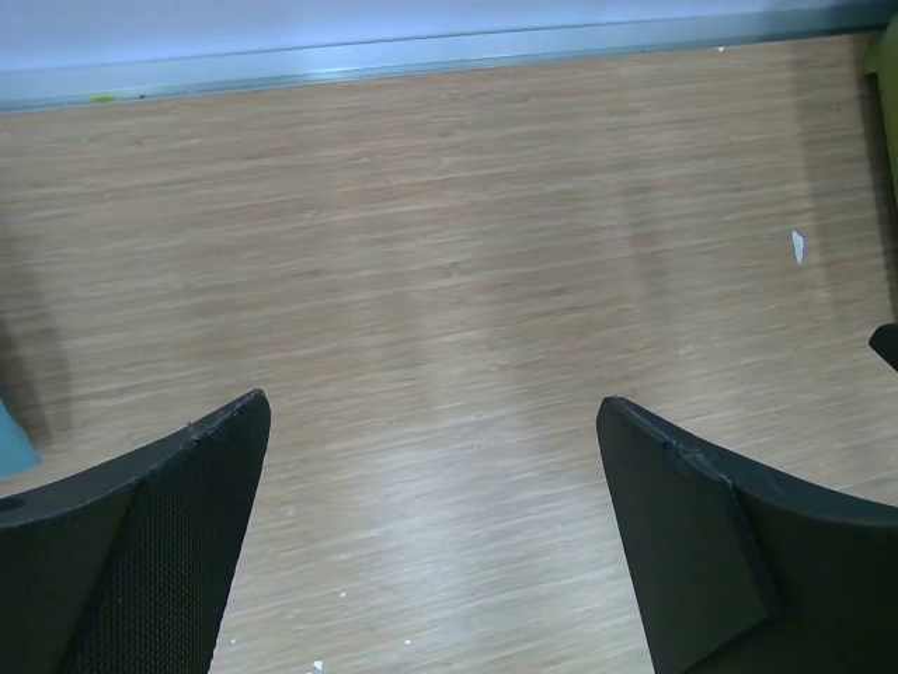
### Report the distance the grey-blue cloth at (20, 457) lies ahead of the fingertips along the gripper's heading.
83 mm

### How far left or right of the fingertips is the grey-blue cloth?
266 mm left

